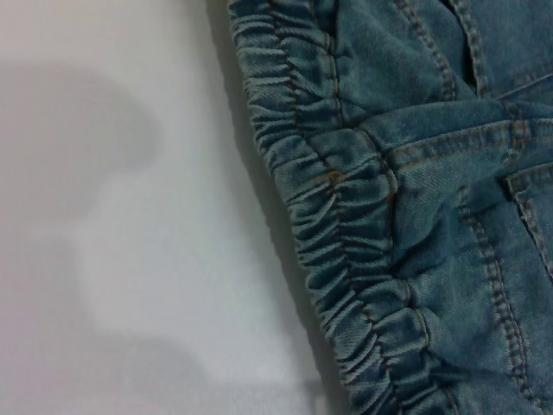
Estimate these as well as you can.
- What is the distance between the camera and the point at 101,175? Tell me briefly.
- Looks like 18.6 cm.
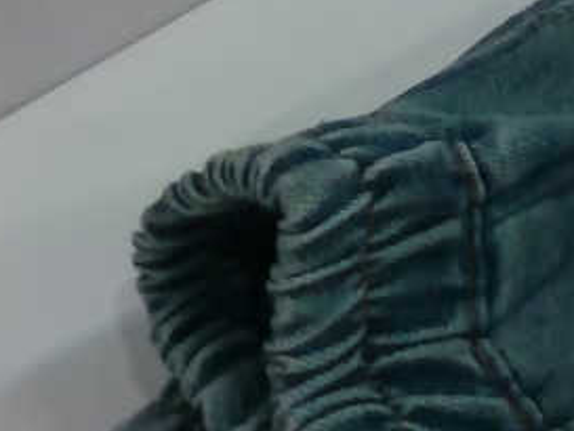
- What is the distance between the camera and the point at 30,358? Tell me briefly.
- Looks like 26.7 cm.
